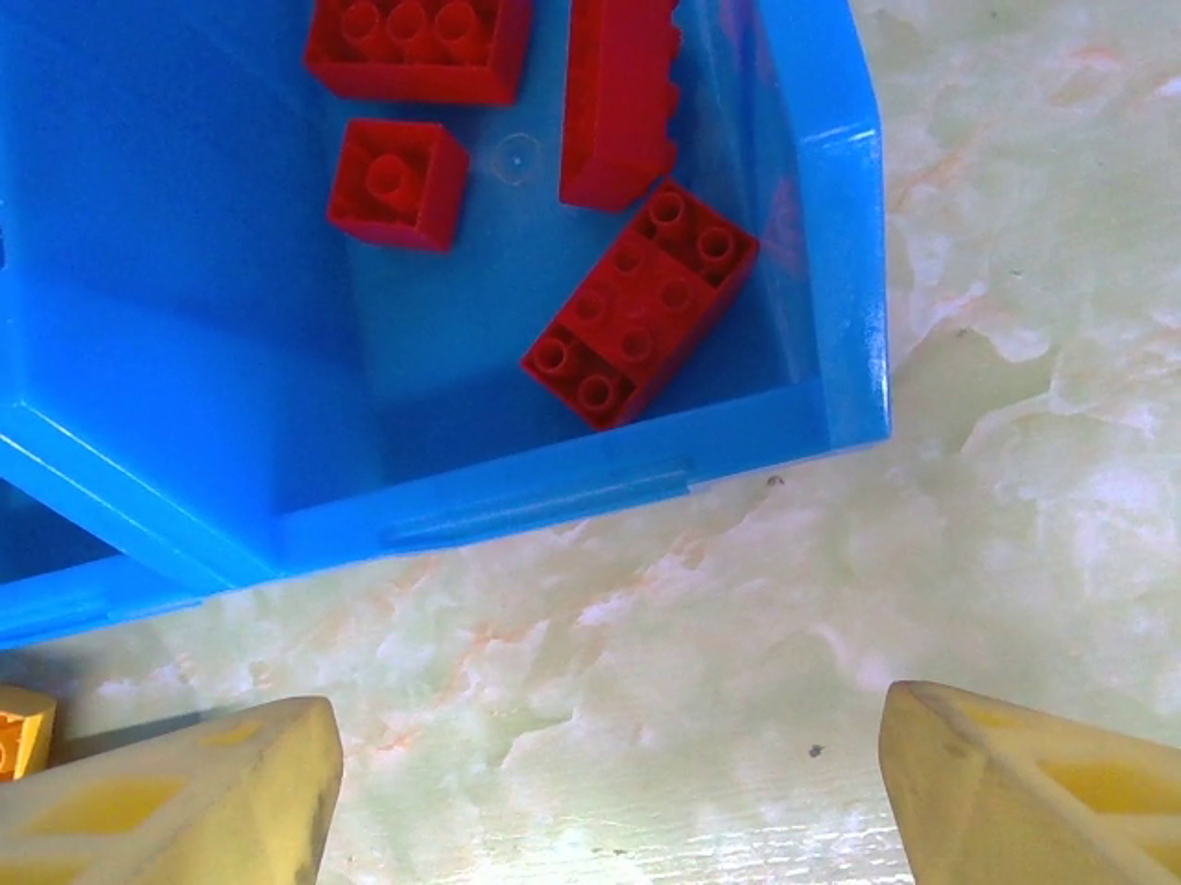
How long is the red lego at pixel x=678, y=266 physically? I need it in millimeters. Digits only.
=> 63
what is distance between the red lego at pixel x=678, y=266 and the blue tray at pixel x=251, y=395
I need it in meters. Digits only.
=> 0.112
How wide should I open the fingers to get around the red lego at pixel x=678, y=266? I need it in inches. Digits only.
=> 1.3
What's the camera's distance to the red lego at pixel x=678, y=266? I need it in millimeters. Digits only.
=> 187
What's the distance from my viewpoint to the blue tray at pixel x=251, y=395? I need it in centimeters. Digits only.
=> 17.5
